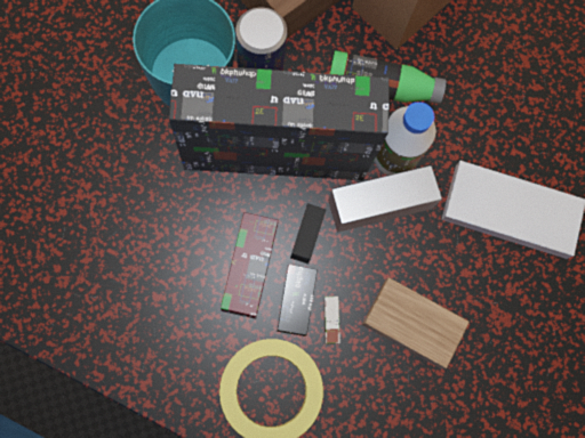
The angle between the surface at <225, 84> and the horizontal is 0°.
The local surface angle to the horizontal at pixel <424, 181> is 0°.
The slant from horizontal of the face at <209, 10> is 87°.
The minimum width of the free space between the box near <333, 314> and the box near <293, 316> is 1.3 centimeters.
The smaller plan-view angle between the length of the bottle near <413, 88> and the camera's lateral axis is 11°.
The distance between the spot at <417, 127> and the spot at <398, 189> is 9.3 centimeters.
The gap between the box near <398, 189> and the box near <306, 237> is 1.0 centimeters.
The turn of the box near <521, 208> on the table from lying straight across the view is 17°.
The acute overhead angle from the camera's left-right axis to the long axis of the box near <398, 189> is 15°.
